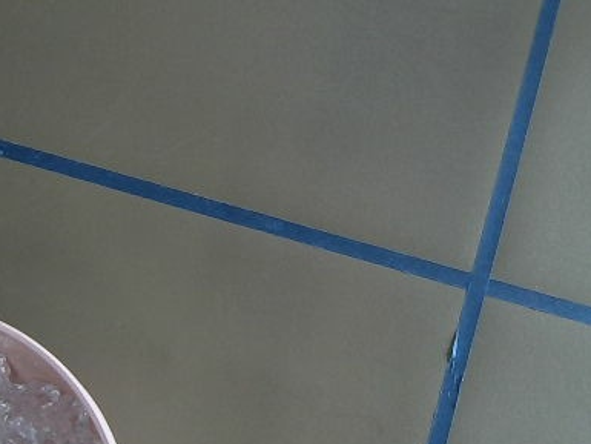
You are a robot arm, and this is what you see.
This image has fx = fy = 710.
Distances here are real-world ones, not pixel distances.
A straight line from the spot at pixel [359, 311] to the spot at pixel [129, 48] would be 21.1 cm long.
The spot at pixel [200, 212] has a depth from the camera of 41.4 cm.
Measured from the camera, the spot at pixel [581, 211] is 41.7 cm away.
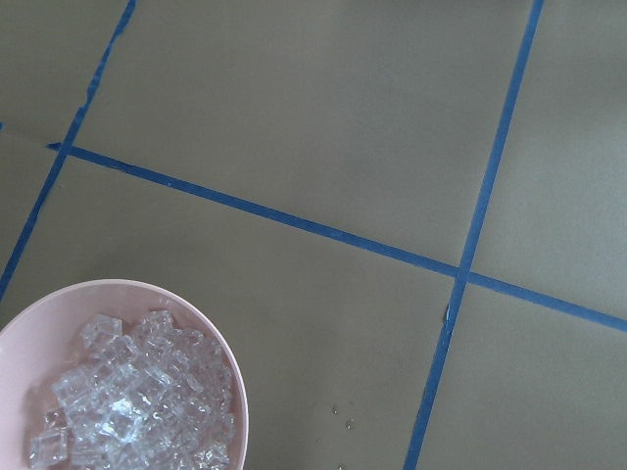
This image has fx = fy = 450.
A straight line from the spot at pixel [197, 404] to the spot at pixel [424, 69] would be 37.7 cm long.
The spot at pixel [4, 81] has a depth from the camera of 46.5 cm.
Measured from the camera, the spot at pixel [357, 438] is 39.2 cm away.
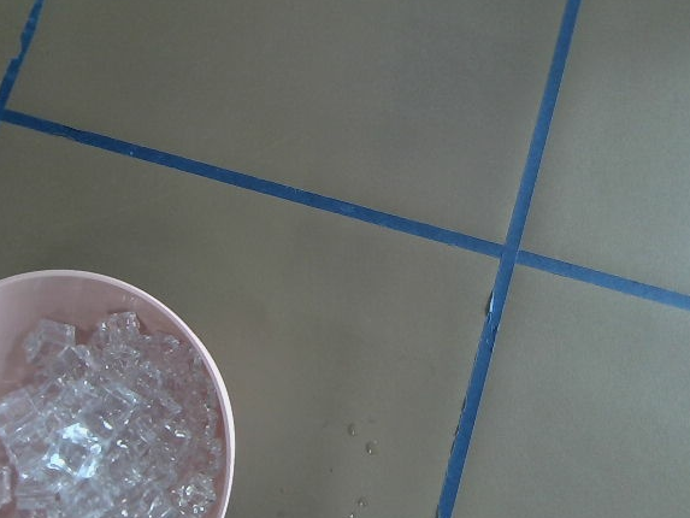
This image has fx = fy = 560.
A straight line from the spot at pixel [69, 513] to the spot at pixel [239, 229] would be 20.8 cm long.
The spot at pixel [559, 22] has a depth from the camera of 42.4 cm.
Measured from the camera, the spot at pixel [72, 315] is 36.1 cm away.
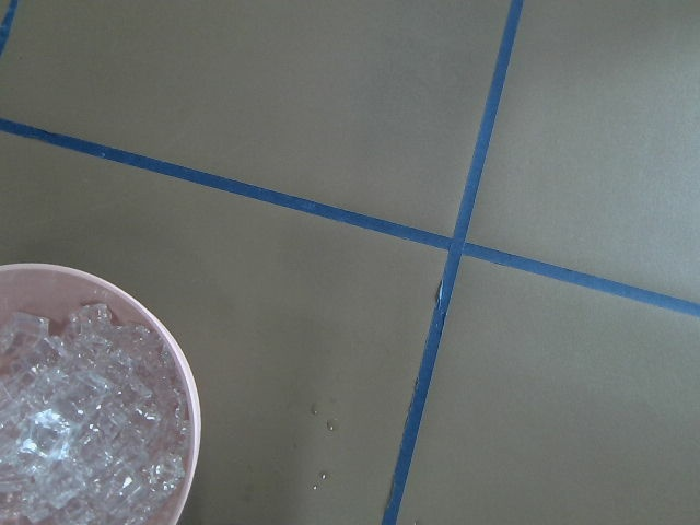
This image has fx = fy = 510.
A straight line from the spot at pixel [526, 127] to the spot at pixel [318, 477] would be 31.9 cm long.
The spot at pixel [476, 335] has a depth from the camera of 38.9 cm.
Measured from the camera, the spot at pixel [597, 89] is 41.9 cm away.
